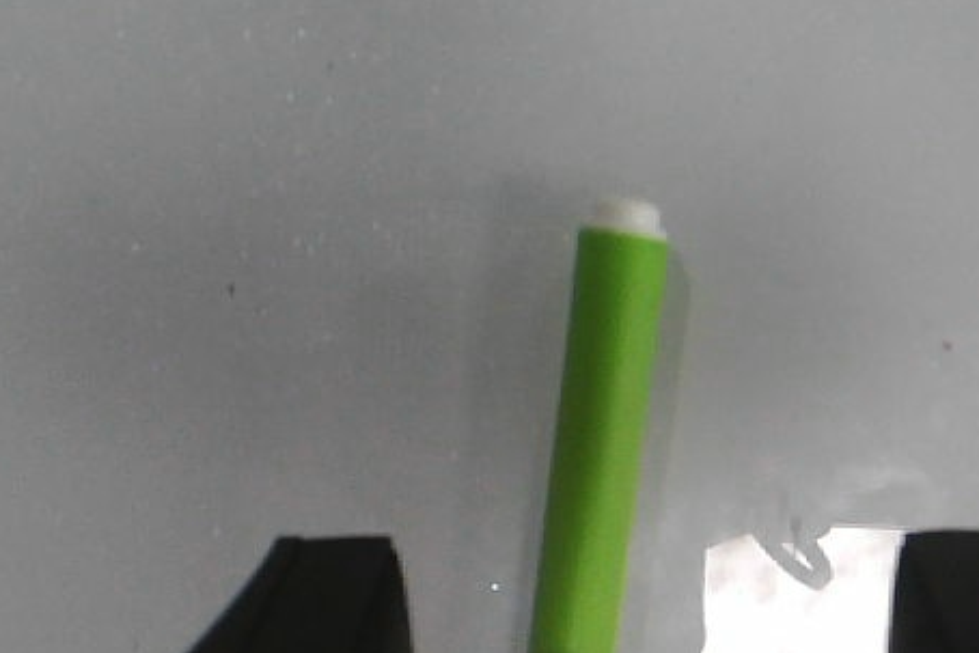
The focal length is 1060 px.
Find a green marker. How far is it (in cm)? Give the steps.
Position in the image: (600, 526)
Edge pixels: (542, 531), (628, 541)
Apparent size = sqrt((628 - 542)^2 + (541 - 531)^2) = 87 px
True size ≈ 1.5 cm
Distance from the camera = focal length * true size / apparent size = 1060 * 1.5 / 87 = 18.3 cm
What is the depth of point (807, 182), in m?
0.198
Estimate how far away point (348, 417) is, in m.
0.198
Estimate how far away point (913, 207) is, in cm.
19.9
